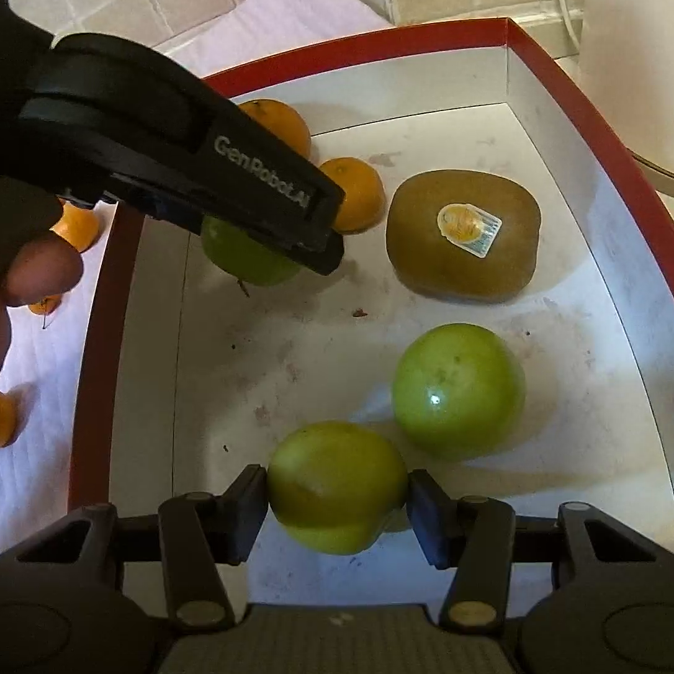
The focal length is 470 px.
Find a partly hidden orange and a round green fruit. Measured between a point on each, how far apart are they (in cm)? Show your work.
Partly hidden orange: at (362, 207), depth ~ 21.4 cm
Round green fruit: at (459, 386), depth ~ 14.2 cm
Gap across the image ~ 8.6 cm
Depth gap = 21.4 - 14.2 = 7.2 cm
Distance = sqrt(gap across the image**2 + depth gap**2) = sqrt(8.6**2 + 7.2**2) = 11.2 cm
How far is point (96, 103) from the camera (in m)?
0.067
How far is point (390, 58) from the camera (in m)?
0.226
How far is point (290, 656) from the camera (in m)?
0.048
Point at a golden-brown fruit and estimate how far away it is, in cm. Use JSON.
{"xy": [273, 115], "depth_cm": 21.7}
